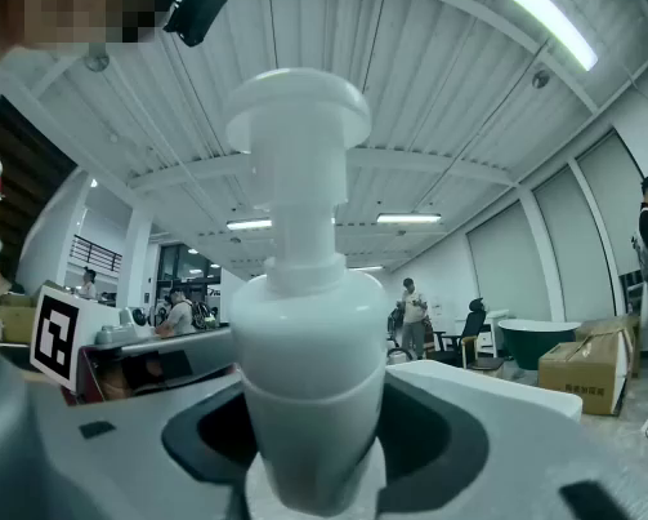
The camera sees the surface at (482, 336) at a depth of 269.1 cm.
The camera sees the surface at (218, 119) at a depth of 155.4 cm.
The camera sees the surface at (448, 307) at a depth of 422.2 cm.
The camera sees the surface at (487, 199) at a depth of 289.2 cm.
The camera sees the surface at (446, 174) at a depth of 219.9 cm.
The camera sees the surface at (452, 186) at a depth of 282.7 cm.
